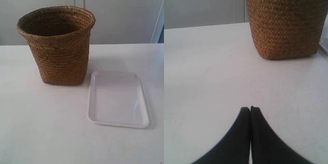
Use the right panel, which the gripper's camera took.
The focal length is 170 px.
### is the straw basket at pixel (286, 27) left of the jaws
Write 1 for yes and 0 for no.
0

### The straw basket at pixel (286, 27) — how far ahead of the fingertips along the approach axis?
308 millimetres.

